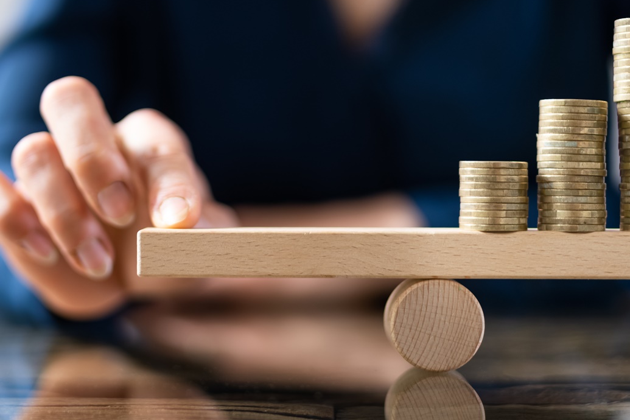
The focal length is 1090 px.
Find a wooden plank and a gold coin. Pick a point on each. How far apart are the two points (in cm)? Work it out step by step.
Wooden plank: at (413, 254), depth ~ 35.8 cm
Gold coin: at (574, 102), depth ~ 35.9 cm
Difference in the image plane ~ 7.3 cm
Depth difference = 35.9 - 35.8 = 0.1 cm
Distance = sqrt(difference in the image plane**2 + depth difference**2) = sqrt(7.3**2 + 0.1**2) = 7.3 cm
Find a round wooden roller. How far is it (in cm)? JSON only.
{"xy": [434, 324], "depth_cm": 35.3}
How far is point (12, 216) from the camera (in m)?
0.431
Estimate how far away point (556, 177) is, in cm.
36.0
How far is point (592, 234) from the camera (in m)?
0.360
